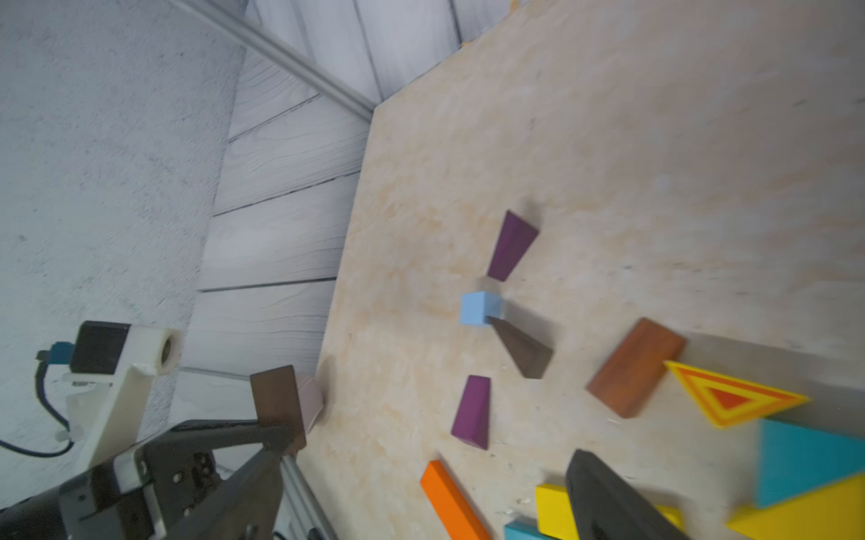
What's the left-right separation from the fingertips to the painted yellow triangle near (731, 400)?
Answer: right 160 mm
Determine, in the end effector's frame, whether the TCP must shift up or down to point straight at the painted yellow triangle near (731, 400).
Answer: down
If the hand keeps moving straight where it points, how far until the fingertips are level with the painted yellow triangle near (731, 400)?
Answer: 56 mm
